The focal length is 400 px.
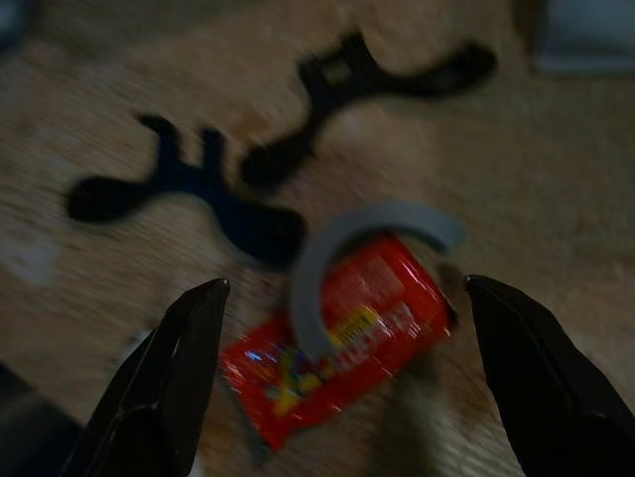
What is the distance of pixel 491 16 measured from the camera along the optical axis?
14.8cm

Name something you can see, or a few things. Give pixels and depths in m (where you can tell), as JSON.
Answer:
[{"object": "red candy wrapper", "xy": [347, 333], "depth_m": 0.107}, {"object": "grey ring", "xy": [369, 227]}]

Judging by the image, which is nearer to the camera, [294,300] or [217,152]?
[294,300]

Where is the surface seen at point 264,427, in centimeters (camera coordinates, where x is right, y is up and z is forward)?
(-1.4, -5.2, 10.6)

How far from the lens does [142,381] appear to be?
0.069 metres

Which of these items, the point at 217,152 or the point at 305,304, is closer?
the point at 305,304

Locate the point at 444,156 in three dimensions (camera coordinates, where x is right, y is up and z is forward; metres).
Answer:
(0.042, 0.025, 0.133)

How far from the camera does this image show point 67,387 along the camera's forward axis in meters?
0.128

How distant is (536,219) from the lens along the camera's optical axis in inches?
4.79

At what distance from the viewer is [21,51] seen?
18.5 centimetres

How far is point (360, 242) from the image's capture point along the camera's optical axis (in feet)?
0.387

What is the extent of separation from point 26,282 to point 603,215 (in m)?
0.192

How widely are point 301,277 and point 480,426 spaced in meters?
0.063

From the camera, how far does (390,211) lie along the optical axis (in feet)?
0.390

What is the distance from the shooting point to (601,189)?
12.1cm

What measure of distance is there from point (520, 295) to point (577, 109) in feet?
0.254

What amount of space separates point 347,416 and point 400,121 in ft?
0.317
